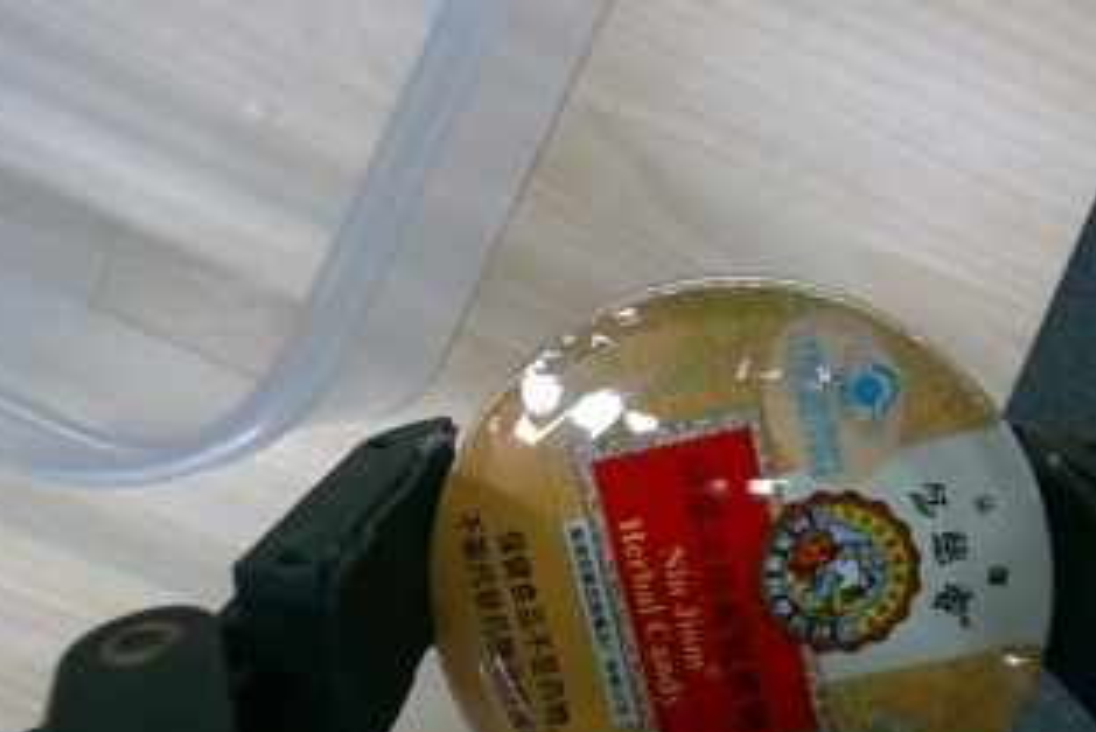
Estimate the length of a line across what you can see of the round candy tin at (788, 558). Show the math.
Actual size ≈ 6.1 cm
Opposite edges: (435, 558), (1048, 558)
Size in pixels = 1048 − 435 = 613 px
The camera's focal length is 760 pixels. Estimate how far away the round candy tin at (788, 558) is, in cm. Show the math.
Distance = focal length × actual size ÷ size in pixels = 760 × 6.1 ÷ 613 = 7.6 cm
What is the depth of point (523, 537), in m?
0.074
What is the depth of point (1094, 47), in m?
0.222
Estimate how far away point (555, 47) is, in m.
0.212
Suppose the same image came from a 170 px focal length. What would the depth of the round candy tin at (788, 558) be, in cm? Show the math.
Distance = focal length × actual size ÷ size in pixels = 170 × 6.1 ÷ 613 = 1.7 cm
